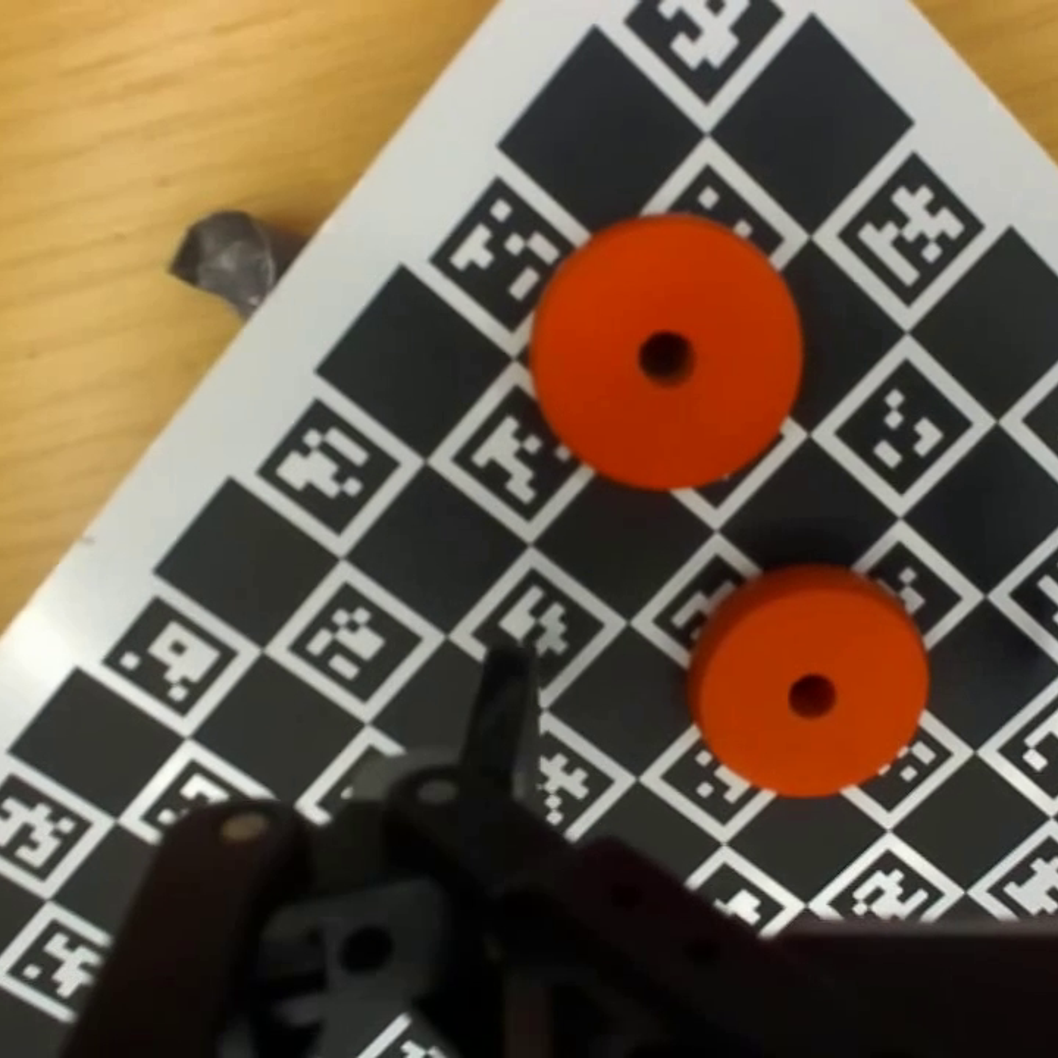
To grasp the orange disc at pixel (664, 328), the gripper must open about 1.4 inches.
The camera is separated from the orange disc at pixel (664, 328) by 5.6 inches.
Looking through the camera, the checkered board at pixel (1038, 460) is about 6.4 inches away.
